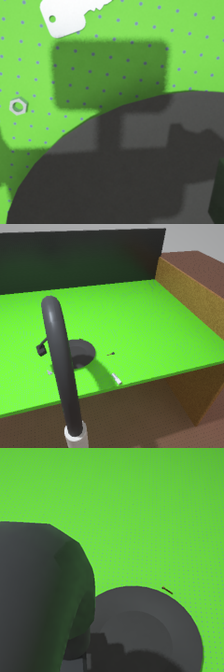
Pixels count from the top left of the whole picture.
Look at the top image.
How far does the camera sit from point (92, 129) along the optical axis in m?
0.15

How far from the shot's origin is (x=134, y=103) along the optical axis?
148mm

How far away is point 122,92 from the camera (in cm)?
16.3

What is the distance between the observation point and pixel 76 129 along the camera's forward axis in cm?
15.1

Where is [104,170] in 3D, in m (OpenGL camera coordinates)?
(-0.005, -0.038, -0.173)

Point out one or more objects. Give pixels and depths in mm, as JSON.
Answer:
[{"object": "nut", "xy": [15, 109], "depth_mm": 158}, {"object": "key", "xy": [67, 14], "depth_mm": 140}]

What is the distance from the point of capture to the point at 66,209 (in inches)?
7.15

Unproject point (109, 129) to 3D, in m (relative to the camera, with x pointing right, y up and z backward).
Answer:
(-0.001, -0.010, -0.155)

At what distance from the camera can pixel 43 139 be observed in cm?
17.0

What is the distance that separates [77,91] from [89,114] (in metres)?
0.02

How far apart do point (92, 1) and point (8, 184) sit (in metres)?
0.13

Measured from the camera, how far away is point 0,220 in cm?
19.2

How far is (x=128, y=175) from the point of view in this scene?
0.594ft

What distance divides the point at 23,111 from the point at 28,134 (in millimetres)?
19
